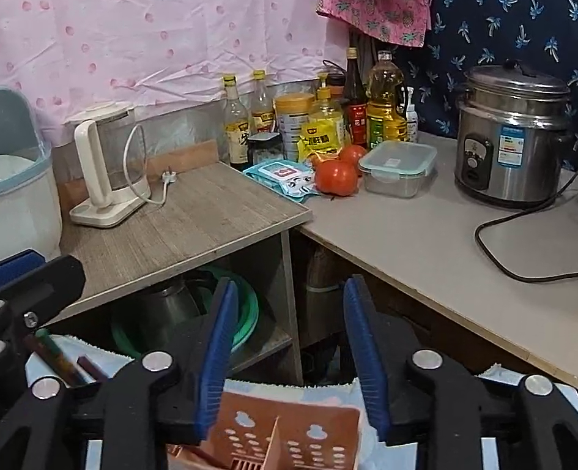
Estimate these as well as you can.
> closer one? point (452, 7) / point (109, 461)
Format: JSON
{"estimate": "point (109, 461)"}
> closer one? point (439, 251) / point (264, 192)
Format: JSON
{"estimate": "point (439, 251)"}
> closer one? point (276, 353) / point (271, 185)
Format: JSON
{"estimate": "point (271, 185)"}
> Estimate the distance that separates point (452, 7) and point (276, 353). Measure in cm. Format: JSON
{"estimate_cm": 104.9}
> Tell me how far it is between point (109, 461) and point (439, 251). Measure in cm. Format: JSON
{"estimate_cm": 61.1}
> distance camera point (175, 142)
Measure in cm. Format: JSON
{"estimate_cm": 91.8}
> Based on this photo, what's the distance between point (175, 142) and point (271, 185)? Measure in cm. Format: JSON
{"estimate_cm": 30.0}
